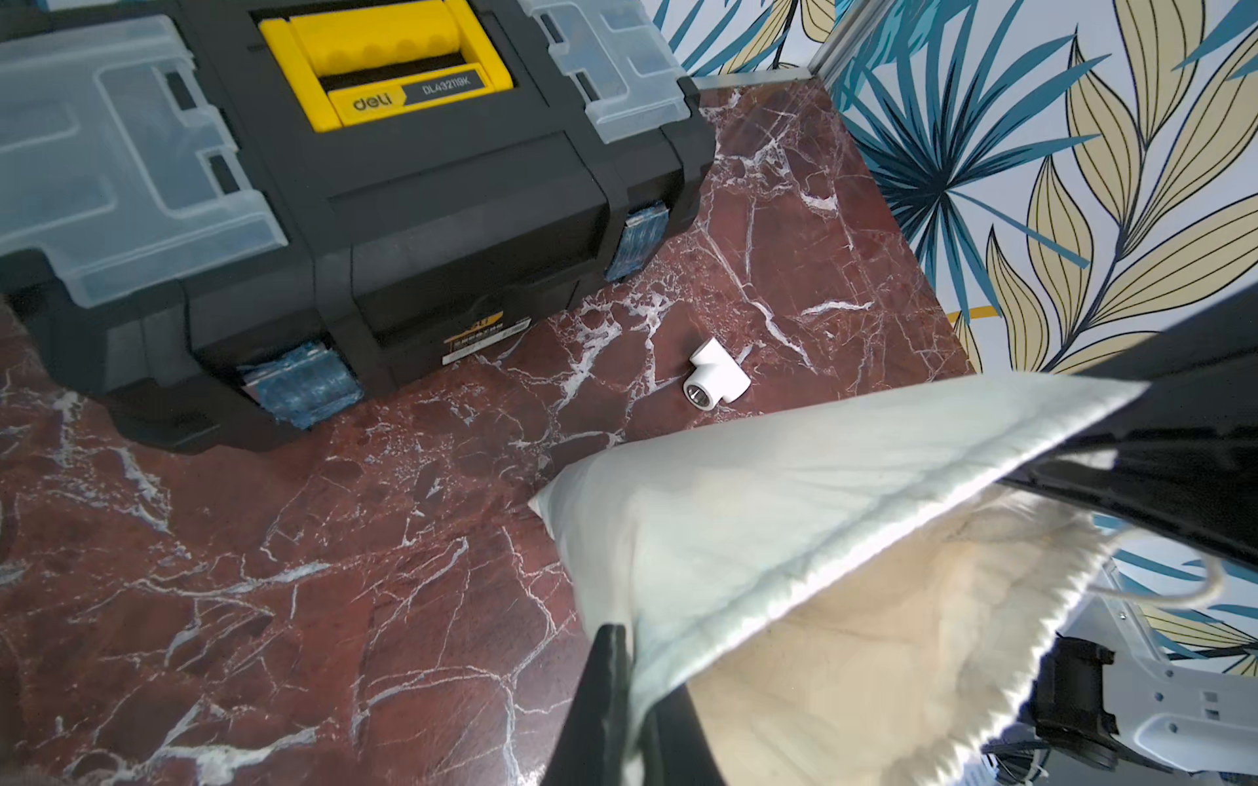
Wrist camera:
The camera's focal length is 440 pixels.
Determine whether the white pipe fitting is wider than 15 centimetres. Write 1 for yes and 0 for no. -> 0
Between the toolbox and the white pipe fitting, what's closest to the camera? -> toolbox
